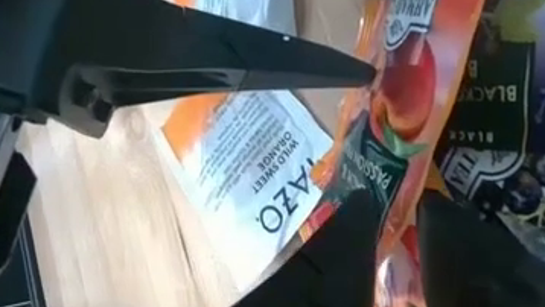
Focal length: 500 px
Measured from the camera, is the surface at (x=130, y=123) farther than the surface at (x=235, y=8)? yes
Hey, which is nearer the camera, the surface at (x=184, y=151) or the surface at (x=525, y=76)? the surface at (x=525, y=76)
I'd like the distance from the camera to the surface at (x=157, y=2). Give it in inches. 4.5 inches
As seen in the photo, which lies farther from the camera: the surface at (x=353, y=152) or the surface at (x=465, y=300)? the surface at (x=353, y=152)
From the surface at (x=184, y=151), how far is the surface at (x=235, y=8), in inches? 2.7 inches
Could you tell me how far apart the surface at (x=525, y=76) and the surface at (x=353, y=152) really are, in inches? 2.0 inches
